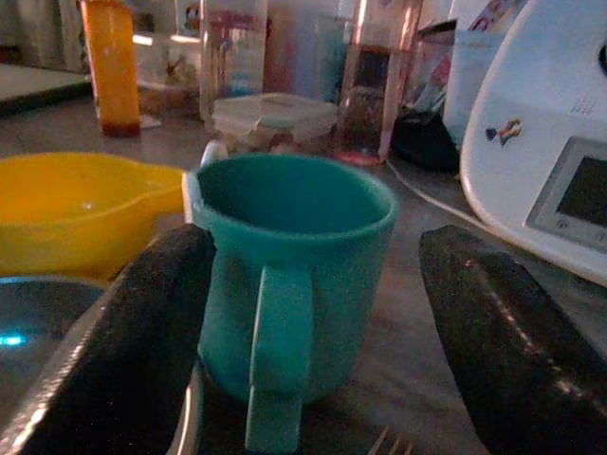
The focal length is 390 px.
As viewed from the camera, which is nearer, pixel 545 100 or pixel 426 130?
pixel 545 100

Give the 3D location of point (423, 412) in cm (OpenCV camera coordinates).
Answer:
(4.8, 7.8, 15.5)

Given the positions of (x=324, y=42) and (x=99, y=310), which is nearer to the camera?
(x=99, y=310)

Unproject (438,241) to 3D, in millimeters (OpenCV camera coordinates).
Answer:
(32, 5, 90)

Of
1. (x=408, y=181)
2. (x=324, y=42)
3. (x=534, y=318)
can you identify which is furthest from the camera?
(x=324, y=42)

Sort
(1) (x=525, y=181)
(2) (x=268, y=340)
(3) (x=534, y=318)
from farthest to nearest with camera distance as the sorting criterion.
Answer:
(1) (x=525, y=181) → (2) (x=268, y=340) → (3) (x=534, y=318)

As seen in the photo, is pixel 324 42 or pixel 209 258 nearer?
pixel 209 258

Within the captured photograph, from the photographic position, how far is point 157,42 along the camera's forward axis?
526 mm

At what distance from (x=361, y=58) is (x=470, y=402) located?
432 mm

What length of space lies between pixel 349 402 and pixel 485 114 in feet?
0.846

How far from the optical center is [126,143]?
43.3 cm

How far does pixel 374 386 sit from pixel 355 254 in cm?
7.9

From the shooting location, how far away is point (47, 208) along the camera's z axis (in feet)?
0.758

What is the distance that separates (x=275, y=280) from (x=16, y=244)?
131 millimetres

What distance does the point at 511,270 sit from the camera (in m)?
0.070

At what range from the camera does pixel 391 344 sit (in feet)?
0.617

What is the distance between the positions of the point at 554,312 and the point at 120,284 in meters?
0.072

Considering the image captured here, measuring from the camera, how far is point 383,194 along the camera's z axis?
15.2cm

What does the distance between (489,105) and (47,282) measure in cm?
32.3

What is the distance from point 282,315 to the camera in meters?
0.099

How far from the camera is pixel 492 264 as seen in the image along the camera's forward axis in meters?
0.072

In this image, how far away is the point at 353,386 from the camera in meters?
0.164

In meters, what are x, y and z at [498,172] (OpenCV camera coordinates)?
(0.148, -0.037, 0.292)
